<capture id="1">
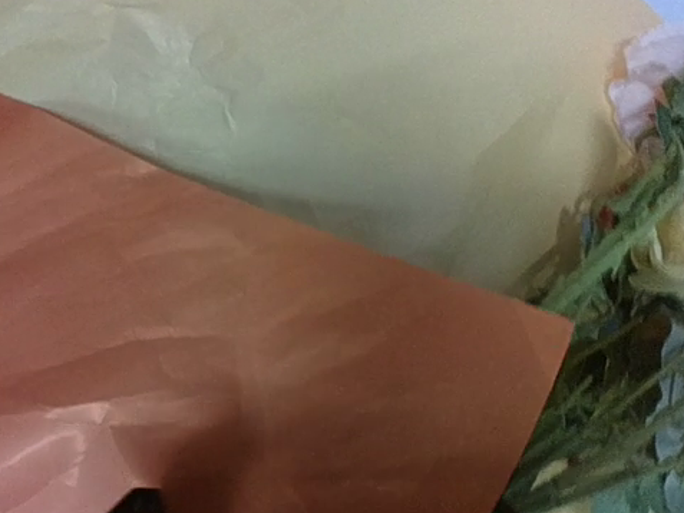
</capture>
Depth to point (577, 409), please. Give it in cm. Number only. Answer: 15.2
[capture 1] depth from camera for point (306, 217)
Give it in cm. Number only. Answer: 13.8
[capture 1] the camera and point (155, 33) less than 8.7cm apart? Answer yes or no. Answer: no
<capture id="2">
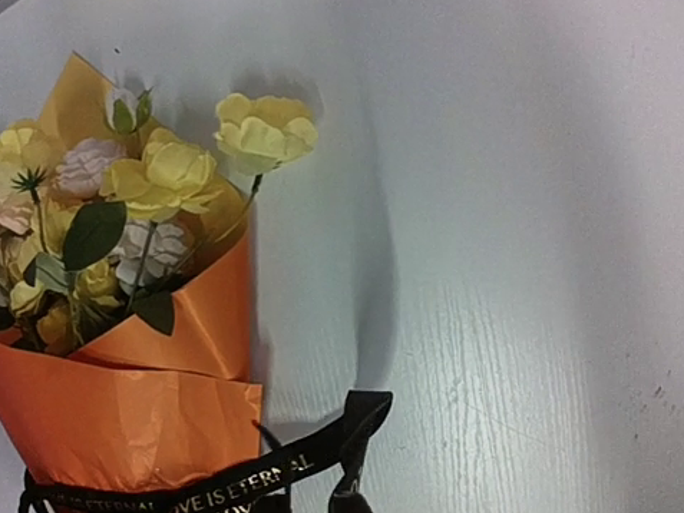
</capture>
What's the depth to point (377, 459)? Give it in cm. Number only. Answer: 30.7
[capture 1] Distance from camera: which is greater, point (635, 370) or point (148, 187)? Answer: point (635, 370)
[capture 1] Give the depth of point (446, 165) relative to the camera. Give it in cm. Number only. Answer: 15.3
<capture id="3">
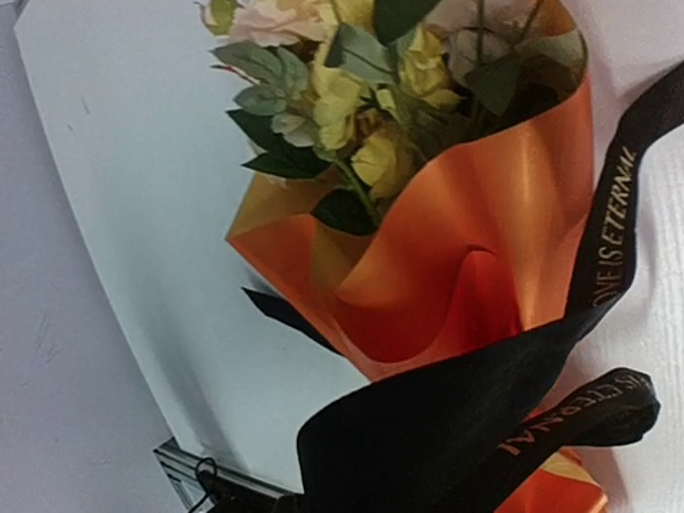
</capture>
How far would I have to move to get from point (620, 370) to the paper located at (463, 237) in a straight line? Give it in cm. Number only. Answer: 13.8
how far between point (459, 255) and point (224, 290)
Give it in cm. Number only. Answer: 30.5
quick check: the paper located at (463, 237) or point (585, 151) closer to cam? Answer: point (585, 151)
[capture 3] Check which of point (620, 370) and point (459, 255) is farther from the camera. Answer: point (620, 370)
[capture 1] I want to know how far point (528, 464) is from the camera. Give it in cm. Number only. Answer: 14.8
